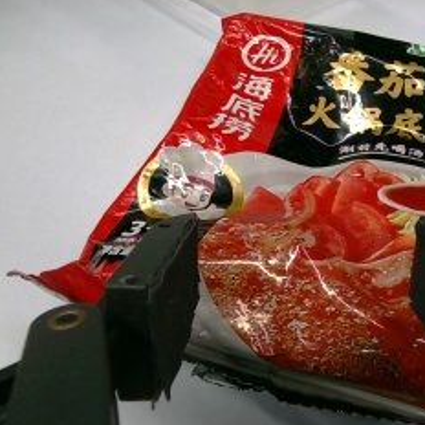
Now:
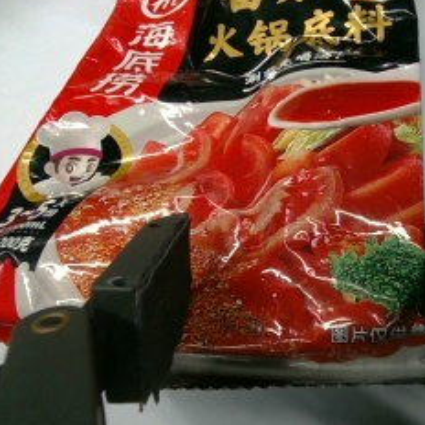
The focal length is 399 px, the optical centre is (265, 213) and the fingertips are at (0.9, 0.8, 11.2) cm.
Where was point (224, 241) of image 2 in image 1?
[353, 281]
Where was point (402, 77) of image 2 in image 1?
out of view
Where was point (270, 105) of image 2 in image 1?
[375, 183]
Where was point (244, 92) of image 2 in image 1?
[339, 159]
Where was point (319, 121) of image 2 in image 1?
out of view
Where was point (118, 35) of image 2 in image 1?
[221, 76]
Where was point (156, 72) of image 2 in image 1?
[258, 121]
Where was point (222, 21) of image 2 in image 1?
[324, 94]
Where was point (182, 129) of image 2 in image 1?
[287, 182]
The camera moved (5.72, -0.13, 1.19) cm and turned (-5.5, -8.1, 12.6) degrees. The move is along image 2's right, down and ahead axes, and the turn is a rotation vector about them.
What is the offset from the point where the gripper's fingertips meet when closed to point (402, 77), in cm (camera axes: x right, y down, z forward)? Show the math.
In image 1: out of view, so can't triangulate
Depth ~ 13.0 cm
Right of the camera = (x - centre x) * depth / focal length = (402 - 265) * 13.0 / 399 = 4.5 cm
Down from the camera = (y - centre y) * depth / focal length = (77 - 213) * 13.0 / 399 = -4.4 cm
From the fingertips = (right, down, depth) - fingertips = (4.5, -4.4, 13.0) - (0.9, 0.8, 11.2) = (3.6, -5.2, 1.8) cm
Between the fingers? no
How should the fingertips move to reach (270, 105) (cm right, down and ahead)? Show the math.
In image 1: (375, 183)
Lens distortion: small
Without the rotation = (375, 183) rotated by (5.5, 8.1, -12.6) degrees = (426, 110)
Parallax in x = 426 - 270 = 156 px
Pixels from centre = 426 - 265 = 161 px
Depth = (focal length * move right - pixels from centre * move ahead) / parallax = (399 * 5.72 - 161 * 1.19) / 156 = (2282.28 - 191.59) / 156 = 2090.69 / 156 = 13.4 cm
Right of the camera = (x - centre x) * depth / focal length = (270 - 265) * 13.4 / 399 = 0.2 cm
Down from the camera = (y - centre y) * depth / focal length = (105 - 213) * 13.4 / 399 = -3.6 cm
From the fingertips = (right, down, depth) - fingertips = (0.2, -3.6, 13.4) - (0.9, 0.8, 11.2) = (-0.7, -4.4, 2.2) cm
Between the fingers? no
